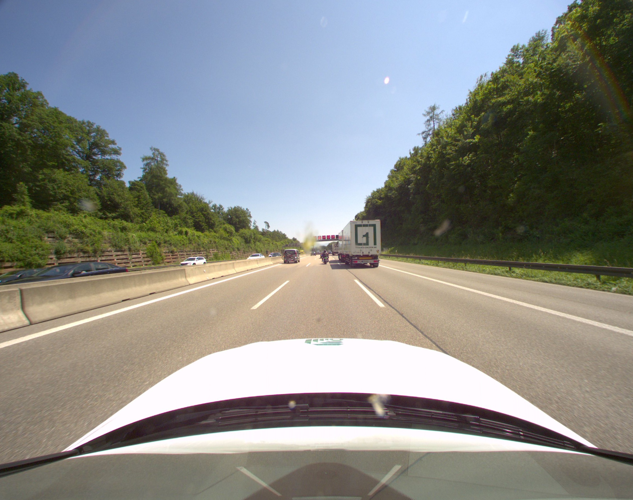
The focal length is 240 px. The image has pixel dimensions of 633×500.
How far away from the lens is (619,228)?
11776 millimetres

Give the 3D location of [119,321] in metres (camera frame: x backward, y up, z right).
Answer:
(-5.35, -1.64, -4.56)

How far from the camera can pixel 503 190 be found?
77.8ft

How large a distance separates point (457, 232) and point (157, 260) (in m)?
46.1

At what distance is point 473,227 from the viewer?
28144mm

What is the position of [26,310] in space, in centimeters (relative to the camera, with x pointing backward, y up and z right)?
(-523, -135, -651)

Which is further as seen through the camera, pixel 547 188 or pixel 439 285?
pixel 547 188

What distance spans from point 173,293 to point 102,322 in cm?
386

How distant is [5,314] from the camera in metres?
4.88

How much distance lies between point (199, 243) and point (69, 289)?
181 feet

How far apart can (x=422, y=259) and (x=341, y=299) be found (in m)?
20.3

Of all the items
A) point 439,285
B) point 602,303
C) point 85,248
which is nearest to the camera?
point 602,303

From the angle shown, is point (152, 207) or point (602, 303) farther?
point (152, 207)

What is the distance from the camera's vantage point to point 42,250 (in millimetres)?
24711

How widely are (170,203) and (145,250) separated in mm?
47106

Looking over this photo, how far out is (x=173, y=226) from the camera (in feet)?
165

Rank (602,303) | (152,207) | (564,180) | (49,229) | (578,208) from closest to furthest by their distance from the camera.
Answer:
(602,303), (578,208), (564,180), (49,229), (152,207)

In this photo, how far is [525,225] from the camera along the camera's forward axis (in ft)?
61.7

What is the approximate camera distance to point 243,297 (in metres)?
7.87

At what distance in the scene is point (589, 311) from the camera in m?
5.41

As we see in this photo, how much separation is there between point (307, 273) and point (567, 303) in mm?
12267

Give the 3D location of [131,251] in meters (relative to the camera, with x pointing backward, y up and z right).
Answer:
(-36.20, -0.45, -29.00)

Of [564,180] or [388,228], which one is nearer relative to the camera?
[564,180]
